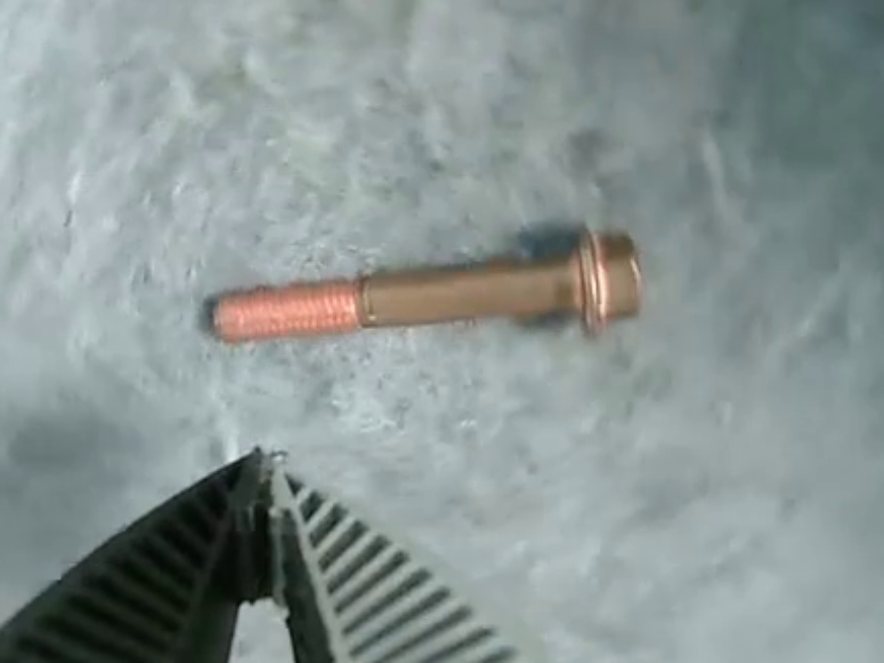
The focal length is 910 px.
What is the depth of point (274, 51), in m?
0.16
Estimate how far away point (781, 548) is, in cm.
17.0
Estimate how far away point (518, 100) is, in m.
0.16
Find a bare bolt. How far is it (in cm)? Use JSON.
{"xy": [424, 290], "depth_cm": 16.4}
